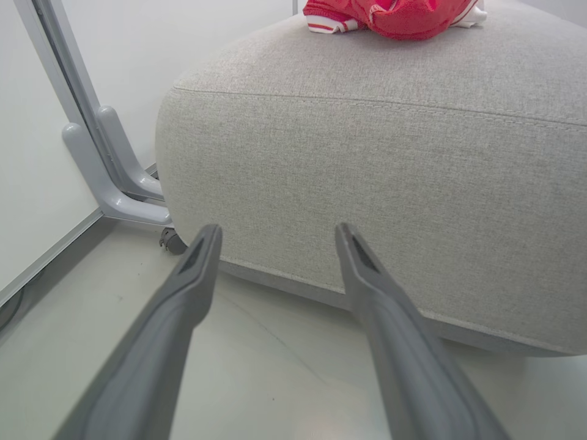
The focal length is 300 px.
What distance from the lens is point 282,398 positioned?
15.05 inches

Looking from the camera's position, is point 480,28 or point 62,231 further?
point 62,231

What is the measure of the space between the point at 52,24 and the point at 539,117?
620 mm

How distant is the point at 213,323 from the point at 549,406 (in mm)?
451

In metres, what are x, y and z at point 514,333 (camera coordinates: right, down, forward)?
(0.223, 0.115, 0.300)

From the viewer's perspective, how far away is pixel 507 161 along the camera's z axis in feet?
0.710

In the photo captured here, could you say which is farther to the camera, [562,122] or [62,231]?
[62,231]

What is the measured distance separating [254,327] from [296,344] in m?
0.069

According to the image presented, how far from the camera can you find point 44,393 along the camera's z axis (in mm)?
384

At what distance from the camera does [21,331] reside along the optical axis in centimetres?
45.2

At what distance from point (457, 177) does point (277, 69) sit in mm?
189

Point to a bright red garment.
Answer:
[391,12]

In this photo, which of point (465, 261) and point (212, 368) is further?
point (212, 368)

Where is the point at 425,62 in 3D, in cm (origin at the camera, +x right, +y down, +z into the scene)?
(11.4, -13.6, 25.1)

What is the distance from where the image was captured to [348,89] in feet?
0.823

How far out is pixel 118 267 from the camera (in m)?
0.547

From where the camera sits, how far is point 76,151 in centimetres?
48.9

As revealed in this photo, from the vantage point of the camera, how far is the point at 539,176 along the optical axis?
21.3 centimetres
